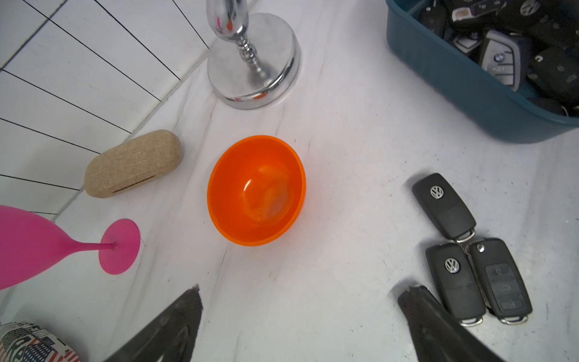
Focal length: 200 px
Q: left or right of the jaws: the black car key at column 501, row 283
A: Right.
Q: Tell me whether the jaws would still fall short of the orange bowl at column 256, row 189 once pushed 7.8 cm along their axis.
A: Yes.
Q: Would you need to slide right to line up with the orange bowl?
A: No.
